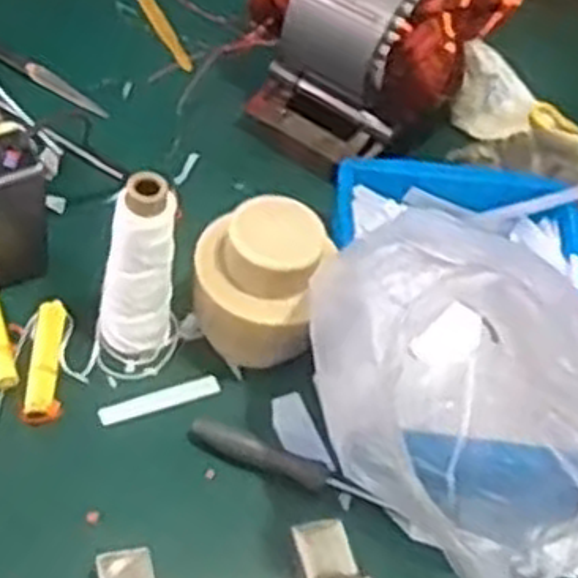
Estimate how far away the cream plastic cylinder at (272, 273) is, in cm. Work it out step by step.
Endpoints: (263, 195), (263, 370)
Real span ≈ 13.6 cm
Span in the image = 370 − 195 = 175 px
Focal length ≈ 1010 px
Depth = focal length × real span / span in the image = 1010 × 13.6 / 175 = 78.5 cm
